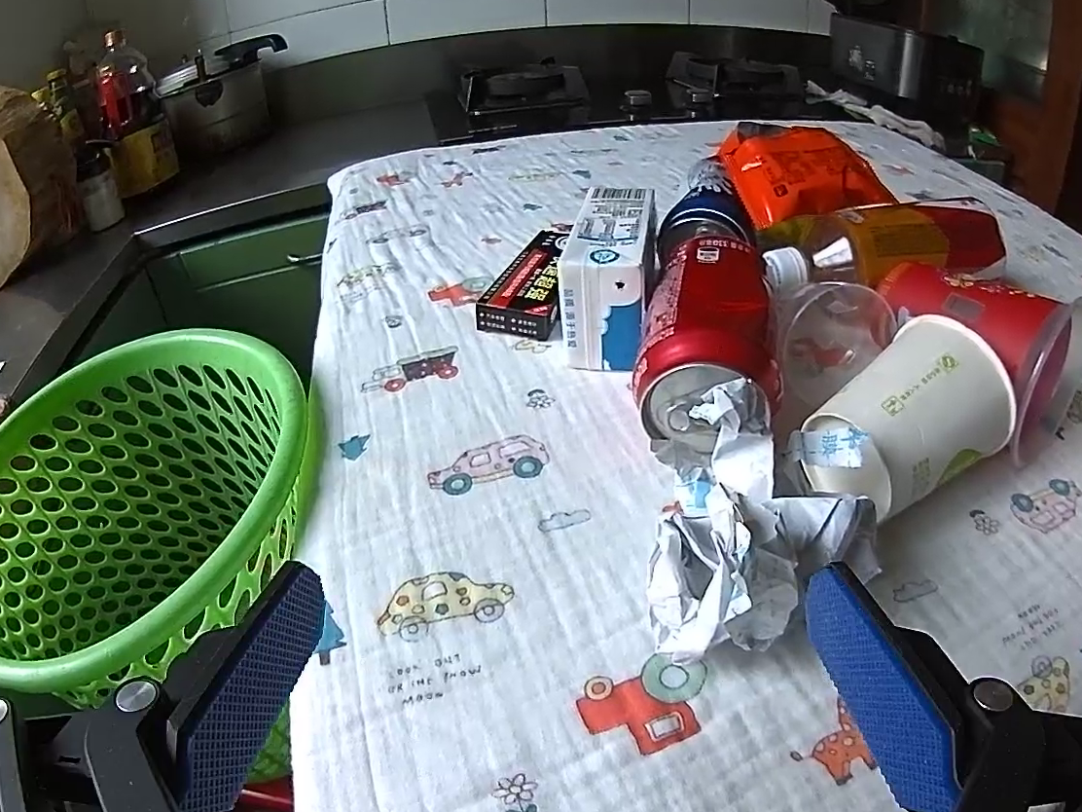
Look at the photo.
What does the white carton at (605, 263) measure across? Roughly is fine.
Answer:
About 4 cm, judging by the image.
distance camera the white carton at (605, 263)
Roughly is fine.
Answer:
Looks like 28 cm.
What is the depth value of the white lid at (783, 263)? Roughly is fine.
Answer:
About 32 cm.
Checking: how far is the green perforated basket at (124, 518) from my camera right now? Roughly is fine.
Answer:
About 37 cm.
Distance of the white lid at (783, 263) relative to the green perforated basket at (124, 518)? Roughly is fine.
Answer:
About 50 cm, straight-line.
